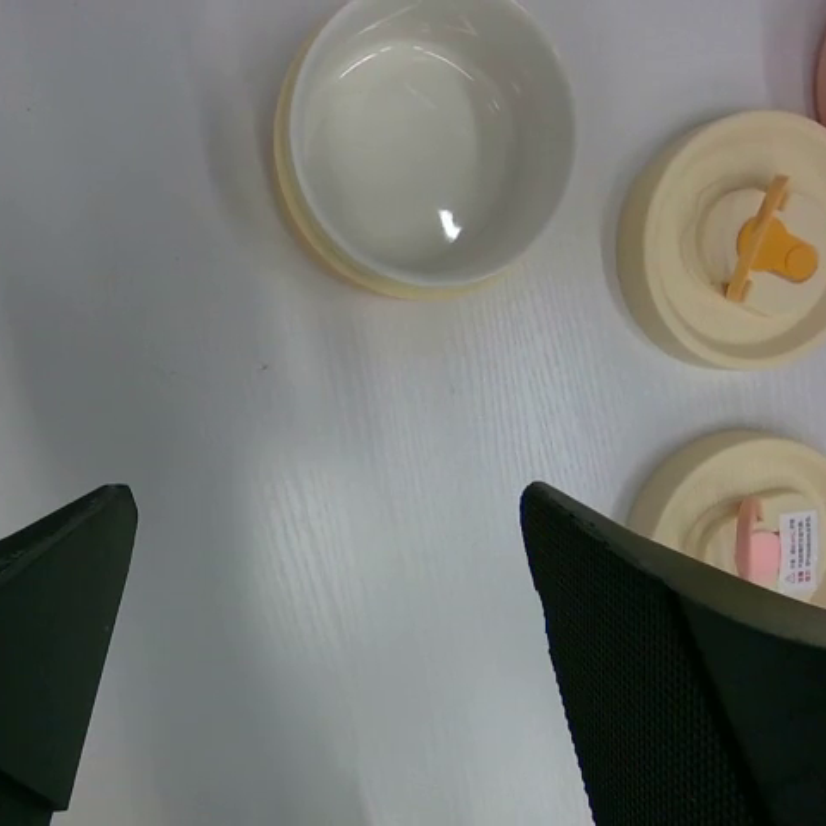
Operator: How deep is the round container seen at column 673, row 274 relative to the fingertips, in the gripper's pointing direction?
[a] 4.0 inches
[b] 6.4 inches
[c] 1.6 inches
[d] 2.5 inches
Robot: b
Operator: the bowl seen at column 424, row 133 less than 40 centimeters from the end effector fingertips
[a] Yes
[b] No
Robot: a
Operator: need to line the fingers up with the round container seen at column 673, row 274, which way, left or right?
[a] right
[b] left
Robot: a
